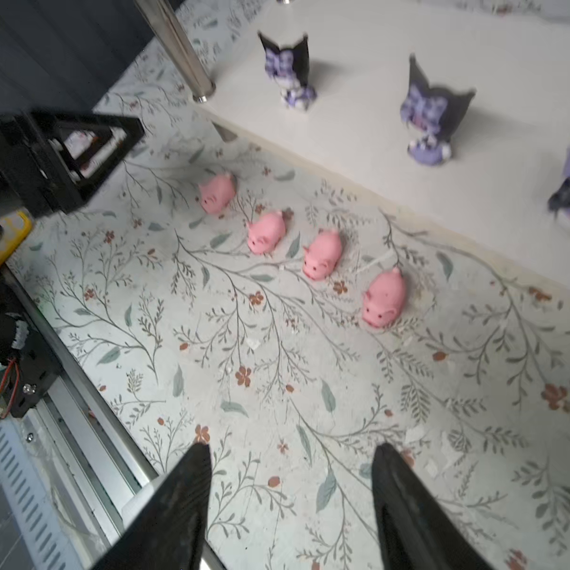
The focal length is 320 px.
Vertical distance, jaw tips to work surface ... 7.4in.
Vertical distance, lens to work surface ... 11.4in.
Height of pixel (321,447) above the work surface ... 0.0in.
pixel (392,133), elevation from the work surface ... 2.6in.
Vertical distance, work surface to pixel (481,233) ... 2.6in.
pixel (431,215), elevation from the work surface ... 2.6in.
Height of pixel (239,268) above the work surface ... 0.0in.
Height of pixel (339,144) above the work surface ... 2.6in.
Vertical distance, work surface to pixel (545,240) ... 2.6in.
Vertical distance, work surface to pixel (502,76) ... 2.6in.
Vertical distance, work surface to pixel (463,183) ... 2.6in.
